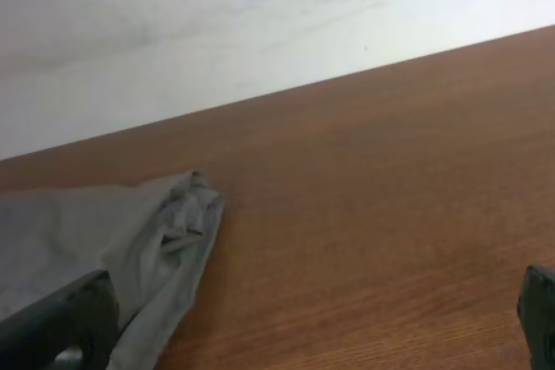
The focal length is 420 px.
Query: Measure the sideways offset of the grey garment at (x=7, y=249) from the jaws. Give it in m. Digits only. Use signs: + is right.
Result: -0.267
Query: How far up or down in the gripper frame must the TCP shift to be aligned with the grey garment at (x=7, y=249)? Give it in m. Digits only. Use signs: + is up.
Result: -0.161
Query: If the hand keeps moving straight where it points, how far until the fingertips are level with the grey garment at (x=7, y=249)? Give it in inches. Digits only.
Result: 7.9
